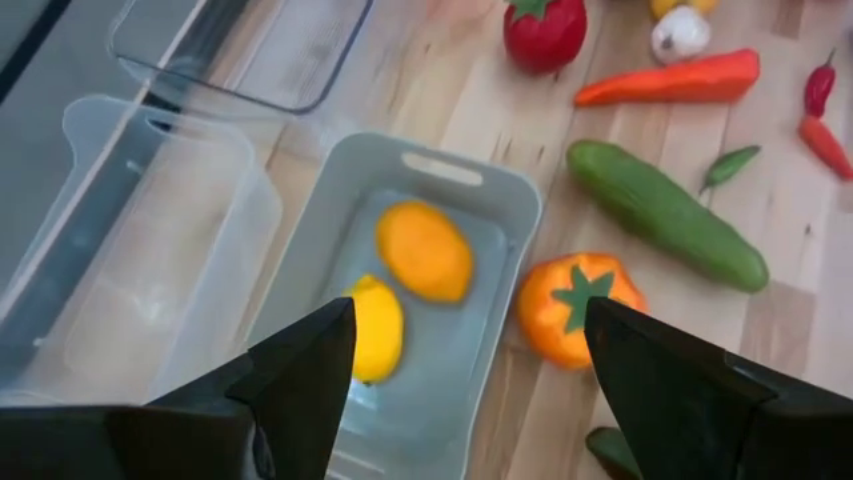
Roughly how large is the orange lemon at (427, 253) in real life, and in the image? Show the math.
Real span ≈ 7.7 cm
Endpoints: (385, 211), (466, 292)
Span in the image = √((466 − 385)² + (292 − 211)²) = 115 px
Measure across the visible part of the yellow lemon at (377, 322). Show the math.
Real span ≈ 6.8 cm
Endpoints: (376, 277), (380, 381)
Span in the image = √((380 − 376)² + (381 − 277)²) = 104 px
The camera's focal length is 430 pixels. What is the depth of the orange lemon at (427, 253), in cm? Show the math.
Distance from the camera = focal length × real span / span in the image = 430 × 7.7 / 115 = 28.8 cm
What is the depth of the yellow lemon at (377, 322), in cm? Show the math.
Distance from the camera = focal length × real span / span in the image = 430 × 6.8 / 104 = 28.1 cm
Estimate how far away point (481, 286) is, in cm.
32.5
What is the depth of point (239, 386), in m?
0.06
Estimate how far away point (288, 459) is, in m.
0.07
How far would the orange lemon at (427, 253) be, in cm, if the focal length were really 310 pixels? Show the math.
Distance from the camera = focal length × real span / span in the image = 310 × 7.7 / 115 = 20.8 cm
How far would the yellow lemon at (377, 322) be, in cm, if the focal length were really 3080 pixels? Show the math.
Distance from the camera = focal length × real span / span in the image = 3080 × 6.8 / 104 = 201.4 cm
